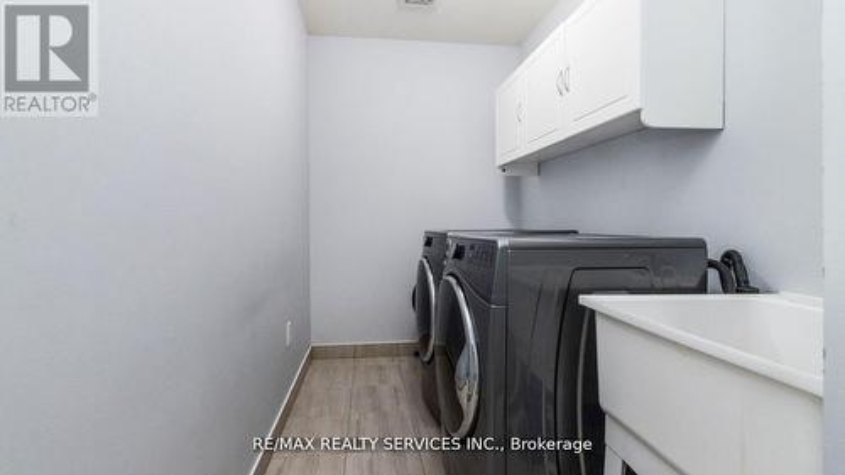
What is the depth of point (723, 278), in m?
1.136
